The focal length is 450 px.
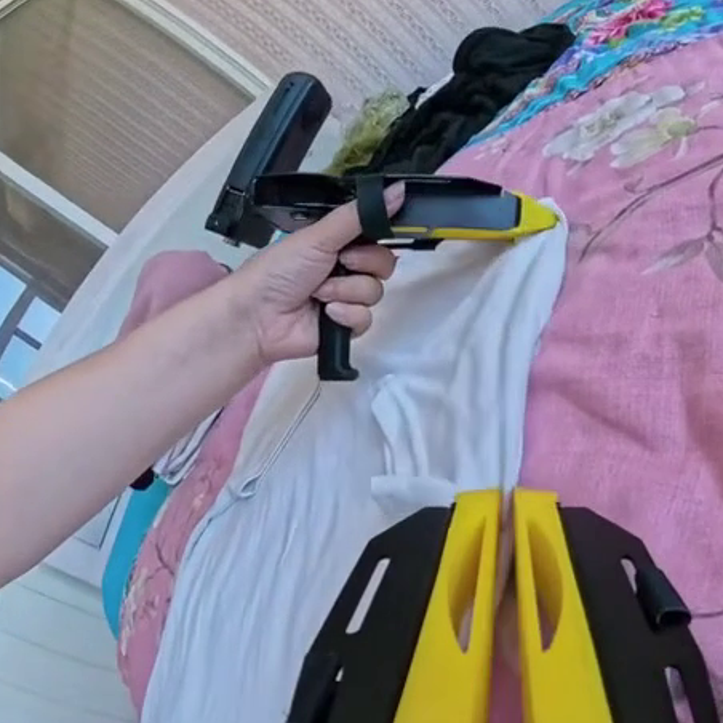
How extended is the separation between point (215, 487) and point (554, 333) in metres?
0.416

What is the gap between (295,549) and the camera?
0.873 ft

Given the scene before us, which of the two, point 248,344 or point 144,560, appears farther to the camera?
point 144,560

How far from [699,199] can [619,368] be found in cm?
9.9

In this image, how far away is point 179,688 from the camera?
289 millimetres

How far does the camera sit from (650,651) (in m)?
0.051

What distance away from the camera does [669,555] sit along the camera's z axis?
0.089 metres

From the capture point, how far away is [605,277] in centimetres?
18.3

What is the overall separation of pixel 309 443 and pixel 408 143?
53.2 centimetres

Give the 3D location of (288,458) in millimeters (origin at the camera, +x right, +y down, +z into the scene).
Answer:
(-61, 75, 363)

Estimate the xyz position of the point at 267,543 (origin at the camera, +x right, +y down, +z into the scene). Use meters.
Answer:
(-0.071, 0.122, 0.301)

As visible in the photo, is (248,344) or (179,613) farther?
(179,613)

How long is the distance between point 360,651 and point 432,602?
1.7 centimetres

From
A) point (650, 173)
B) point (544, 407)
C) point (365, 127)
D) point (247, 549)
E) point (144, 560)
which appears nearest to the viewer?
point (544, 407)

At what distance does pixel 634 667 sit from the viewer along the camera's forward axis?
1.95 inches

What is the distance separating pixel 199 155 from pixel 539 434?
5.028 feet

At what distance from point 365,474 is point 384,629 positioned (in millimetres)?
186

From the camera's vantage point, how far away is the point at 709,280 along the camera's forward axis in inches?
5.34

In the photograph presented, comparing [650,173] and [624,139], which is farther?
[624,139]

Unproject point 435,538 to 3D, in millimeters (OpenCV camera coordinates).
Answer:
(15, 38, 92)

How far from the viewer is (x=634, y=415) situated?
131 millimetres

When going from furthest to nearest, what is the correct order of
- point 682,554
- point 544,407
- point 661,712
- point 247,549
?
1. point 247,549
2. point 544,407
3. point 682,554
4. point 661,712

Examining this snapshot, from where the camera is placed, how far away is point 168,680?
0.313 meters
